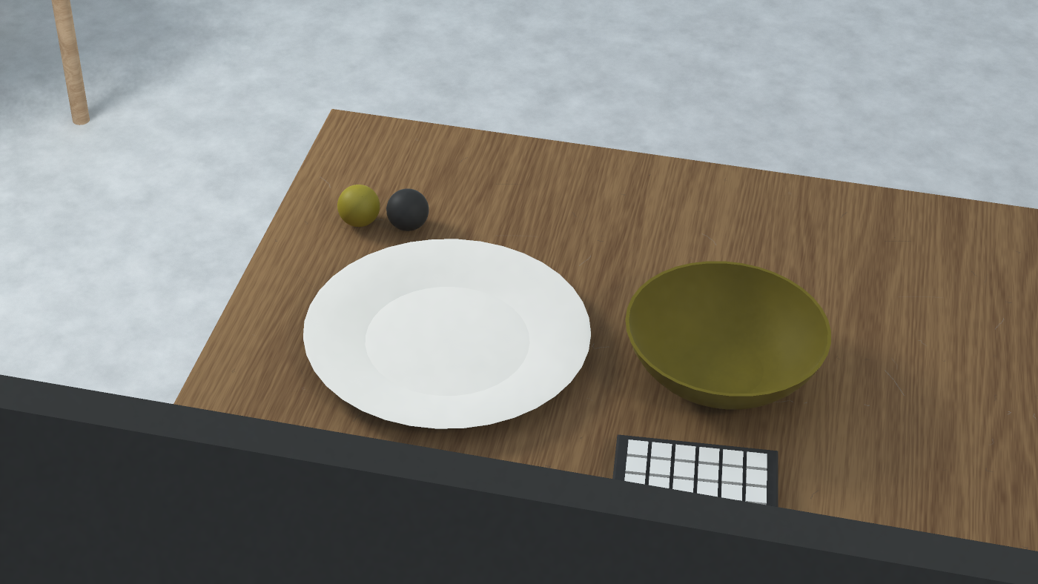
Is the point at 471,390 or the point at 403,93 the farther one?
the point at 403,93

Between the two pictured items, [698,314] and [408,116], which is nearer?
[698,314]

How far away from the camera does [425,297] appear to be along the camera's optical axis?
4.944 feet

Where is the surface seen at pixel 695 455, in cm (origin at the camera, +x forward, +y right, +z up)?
(134.6, 14.0, -13.0)

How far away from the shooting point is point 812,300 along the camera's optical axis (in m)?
1.442

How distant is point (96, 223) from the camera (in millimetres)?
2604

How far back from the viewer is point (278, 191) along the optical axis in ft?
8.787

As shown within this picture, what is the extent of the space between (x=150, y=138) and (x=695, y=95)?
927 millimetres

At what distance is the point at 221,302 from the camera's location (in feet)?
8.095

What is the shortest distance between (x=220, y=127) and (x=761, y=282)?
5.032 feet

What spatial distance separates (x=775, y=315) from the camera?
1469 millimetres

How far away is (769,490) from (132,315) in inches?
53.36

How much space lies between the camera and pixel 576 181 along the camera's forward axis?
165.4 centimetres

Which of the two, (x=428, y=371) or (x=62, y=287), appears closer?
(x=428, y=371)

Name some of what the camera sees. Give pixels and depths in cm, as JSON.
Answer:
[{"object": "plate", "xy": [446, 333], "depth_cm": 147.0}]

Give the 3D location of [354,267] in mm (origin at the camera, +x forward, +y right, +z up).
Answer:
(1516, -148, 22)

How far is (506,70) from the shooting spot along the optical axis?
9.729 ft

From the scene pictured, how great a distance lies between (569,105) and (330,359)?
1528mm
